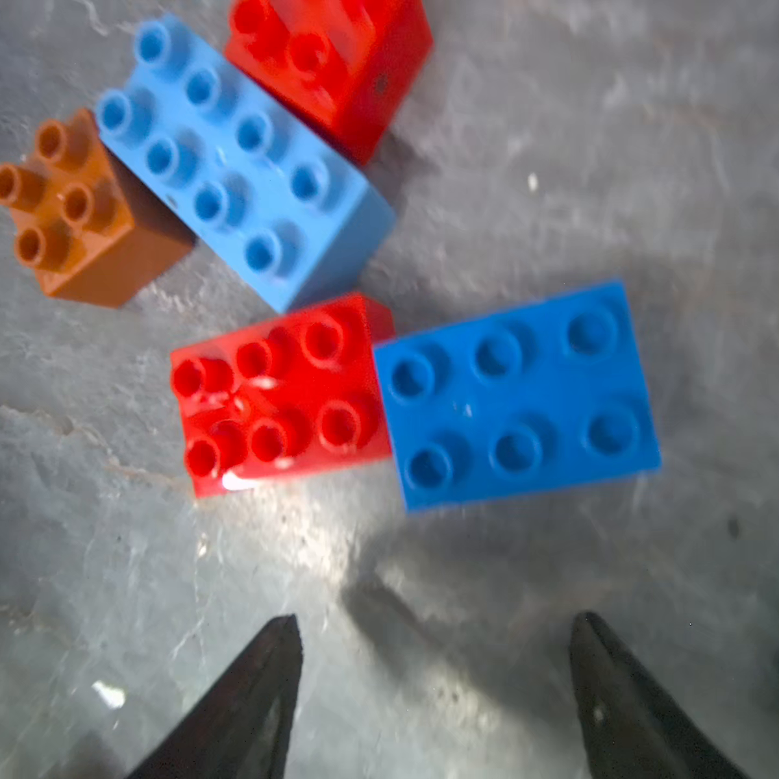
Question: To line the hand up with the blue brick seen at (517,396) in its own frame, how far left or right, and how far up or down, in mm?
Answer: Right by 15 mm and up by 50 mm

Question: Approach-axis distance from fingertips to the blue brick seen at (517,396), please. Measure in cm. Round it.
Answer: 1 cm

